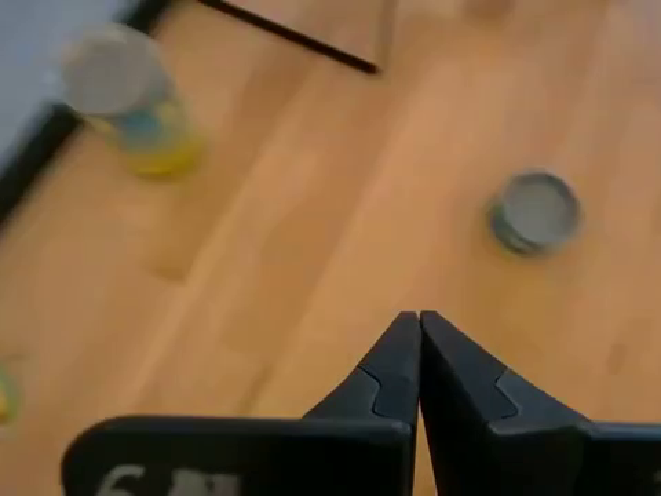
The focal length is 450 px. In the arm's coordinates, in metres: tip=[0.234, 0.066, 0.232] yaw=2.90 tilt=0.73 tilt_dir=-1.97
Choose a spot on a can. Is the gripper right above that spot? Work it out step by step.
Can: pixel (116, 83)
Where the gripper would land: (345, 393)
Gap right in the image ≈ -0.157 m
Gap up in the image ≈ 0.182 m
Image right, in the arm's axes = (cos(yaw), sin(yaw)) = (cos(2.90), sin(2.90)) = (-0.971, 0.239)
Image up, in the arm's axes = (-sin(yaw), cos(yaw)) = (-0.239, -0.971)
Move = gap right × image right + gap up × image up = -0.157 × (-0.971, 0.239) + 0.182 × (-0.239, -0.971) = (0.109, -0.214) m
Goal = tip + move = (0.234, 0.066) + (0.109, -0.214) = (0.343, -0.148) m
Distance to move = √(0.109² + (-0.214)²) = 0.240 m
Lined up (within 0.02 m)? 0.240 ≥ 0.02, so no
